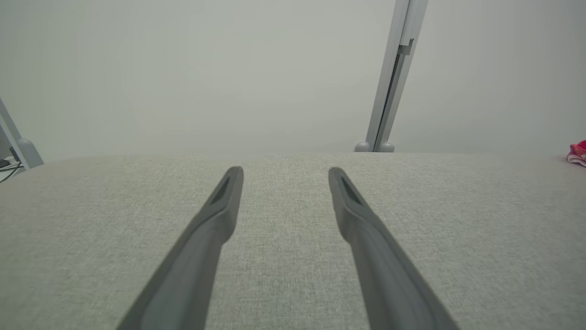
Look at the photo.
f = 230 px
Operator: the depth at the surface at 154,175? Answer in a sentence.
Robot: Relative to the camera, the surface at 154,175 sits at a depth of 0.270 meters.
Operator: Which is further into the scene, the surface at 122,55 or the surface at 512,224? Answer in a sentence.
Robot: Comparing the surface at 512,224 and the surface at 122,55, the more distant object is the surface at 122,55.
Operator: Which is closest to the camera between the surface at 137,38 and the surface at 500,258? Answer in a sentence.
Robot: In the comparison between the surface at 137,38 and the surface at 500,258, the closer to the camera is the surface at 500,258.
